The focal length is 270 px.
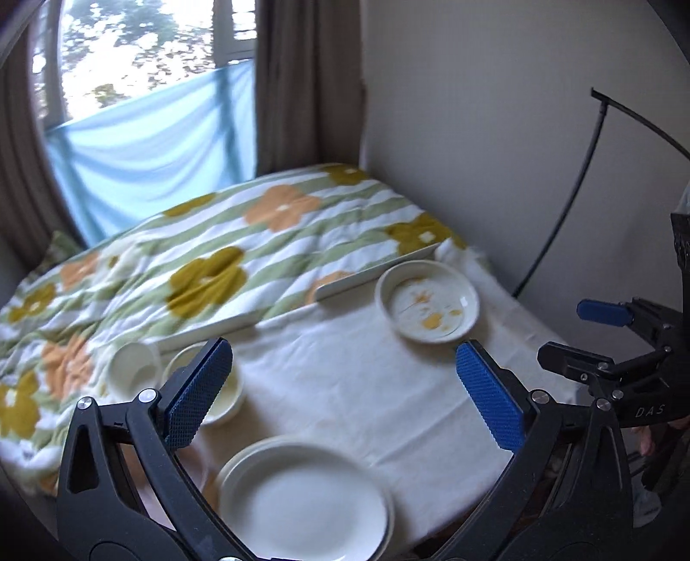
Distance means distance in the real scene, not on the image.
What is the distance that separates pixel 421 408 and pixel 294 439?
0.172m

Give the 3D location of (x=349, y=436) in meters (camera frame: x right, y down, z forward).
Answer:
(0.008, 0.215, 0.286)

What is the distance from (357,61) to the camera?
3.734 feet

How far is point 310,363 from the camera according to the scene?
1.192 feet

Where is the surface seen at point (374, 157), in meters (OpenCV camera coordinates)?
(0.174, -0.629, 1.433)

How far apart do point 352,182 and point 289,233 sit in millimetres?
465

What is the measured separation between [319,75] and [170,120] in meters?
0.802

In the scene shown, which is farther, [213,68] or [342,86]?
[342,86]

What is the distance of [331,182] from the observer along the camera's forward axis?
3.903 ft

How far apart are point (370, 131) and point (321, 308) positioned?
1269mm

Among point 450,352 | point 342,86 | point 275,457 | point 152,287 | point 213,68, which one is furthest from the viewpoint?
point 342,86

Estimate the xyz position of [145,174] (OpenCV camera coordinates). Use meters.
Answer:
(-0.993, -0.463, 0.997)

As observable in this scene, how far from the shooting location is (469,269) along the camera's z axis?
46.5cm

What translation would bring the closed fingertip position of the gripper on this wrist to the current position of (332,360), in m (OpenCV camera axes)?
(-0.016, 0.102, 0.238)

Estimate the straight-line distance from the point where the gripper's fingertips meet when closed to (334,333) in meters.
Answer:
0.286

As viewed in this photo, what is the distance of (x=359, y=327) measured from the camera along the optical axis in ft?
1.374

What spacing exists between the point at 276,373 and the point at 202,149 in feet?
4.106

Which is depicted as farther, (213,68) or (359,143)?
(359,143)

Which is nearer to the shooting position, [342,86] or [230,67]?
[230,67]

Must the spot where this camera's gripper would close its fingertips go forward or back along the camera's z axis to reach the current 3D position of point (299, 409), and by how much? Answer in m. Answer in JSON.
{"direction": "forward", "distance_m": 0.181}

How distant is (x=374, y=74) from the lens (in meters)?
1.143

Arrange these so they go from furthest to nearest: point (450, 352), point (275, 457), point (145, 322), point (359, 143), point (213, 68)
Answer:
point (359, 143), point (213, 68), point (145, 322), point (450, 352), point (275, 457)

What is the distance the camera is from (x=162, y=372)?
1.015 ft

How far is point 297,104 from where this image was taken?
1.164 m

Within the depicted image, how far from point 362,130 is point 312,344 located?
4.595 ft

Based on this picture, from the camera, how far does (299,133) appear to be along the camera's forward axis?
1.277 meters

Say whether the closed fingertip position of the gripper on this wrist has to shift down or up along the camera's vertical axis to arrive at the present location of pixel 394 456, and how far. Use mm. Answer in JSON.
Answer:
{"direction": "down", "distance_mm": 202}
